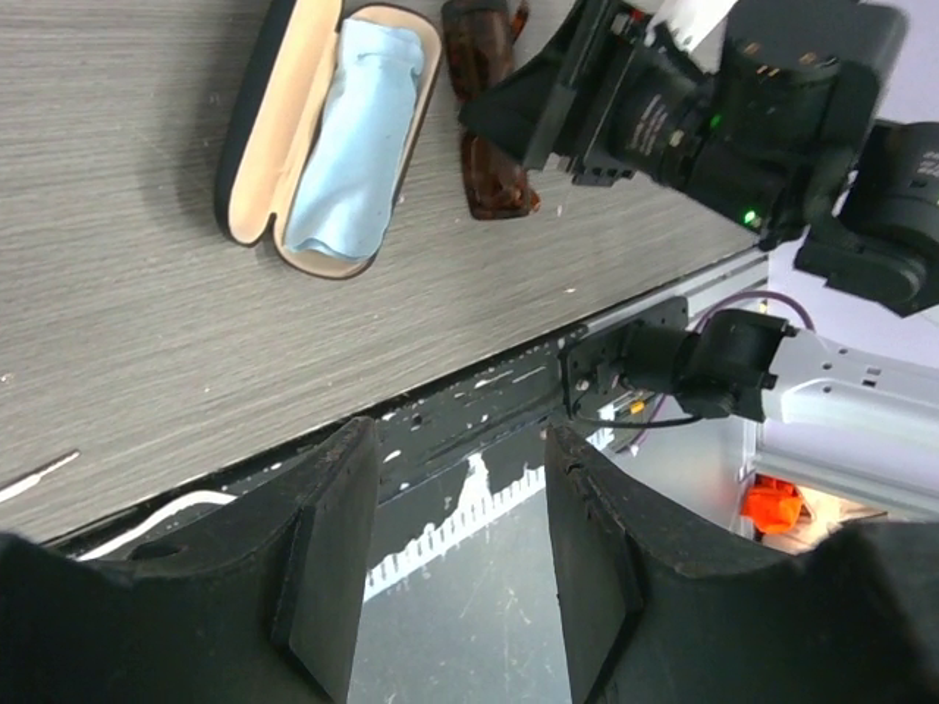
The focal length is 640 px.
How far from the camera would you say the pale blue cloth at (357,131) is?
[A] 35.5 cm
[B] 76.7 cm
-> [A] 35.5 cm
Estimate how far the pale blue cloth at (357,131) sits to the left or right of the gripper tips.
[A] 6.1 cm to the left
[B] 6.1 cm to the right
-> [A] 6.1 cm to the left
